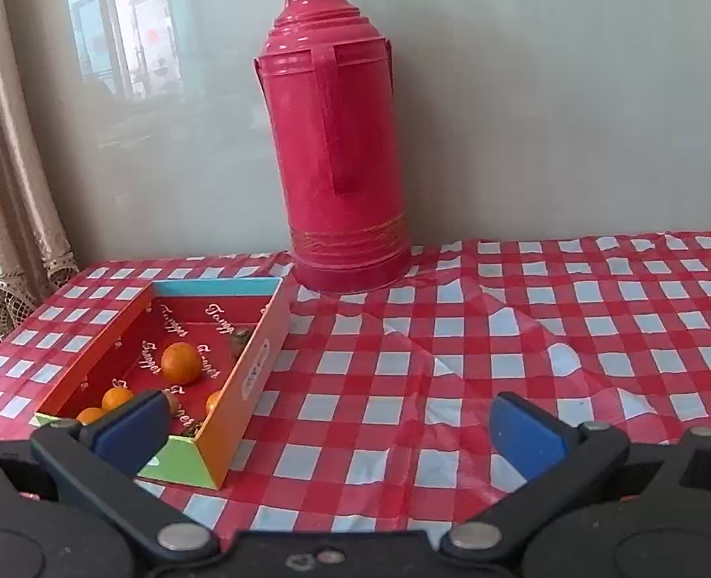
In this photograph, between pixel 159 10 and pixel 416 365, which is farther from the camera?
pixel 159 10

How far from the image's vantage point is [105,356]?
1.434 feet

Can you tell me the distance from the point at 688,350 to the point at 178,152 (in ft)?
2.295

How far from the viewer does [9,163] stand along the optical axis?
25.63 inches

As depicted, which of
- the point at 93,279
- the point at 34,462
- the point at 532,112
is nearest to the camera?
the point at 34,462

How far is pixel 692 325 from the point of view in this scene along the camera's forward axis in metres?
0.416

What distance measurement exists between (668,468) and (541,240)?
62.2cm

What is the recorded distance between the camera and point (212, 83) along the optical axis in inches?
24.57

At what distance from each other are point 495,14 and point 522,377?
427mm

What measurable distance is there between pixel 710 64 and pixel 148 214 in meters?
0.870

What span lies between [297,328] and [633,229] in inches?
18.86

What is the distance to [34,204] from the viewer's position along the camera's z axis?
68.2 cm

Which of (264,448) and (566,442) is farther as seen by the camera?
(264,448)

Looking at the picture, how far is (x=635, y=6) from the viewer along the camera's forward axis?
47.3 centimetres

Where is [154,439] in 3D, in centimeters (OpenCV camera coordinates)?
(-5.1, 3.9, 11.4)

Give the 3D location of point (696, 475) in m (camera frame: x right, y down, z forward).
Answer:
(0.066, 0.036, 0.073)

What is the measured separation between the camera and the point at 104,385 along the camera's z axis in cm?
42.9

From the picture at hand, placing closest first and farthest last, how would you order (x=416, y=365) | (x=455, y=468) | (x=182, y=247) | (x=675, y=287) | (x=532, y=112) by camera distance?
1. (x=455, y=468)
2. (x=416, y=365)
3. (x=675, y=287)
4. (x=532, y=112)
5. (x=182, y=247)

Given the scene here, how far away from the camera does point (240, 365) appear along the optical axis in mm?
377

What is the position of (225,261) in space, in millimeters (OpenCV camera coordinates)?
(-185, -40, 688)

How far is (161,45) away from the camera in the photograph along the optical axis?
0.606 metres

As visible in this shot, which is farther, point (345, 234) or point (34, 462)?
point (345, 234)

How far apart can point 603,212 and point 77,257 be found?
87.8cm
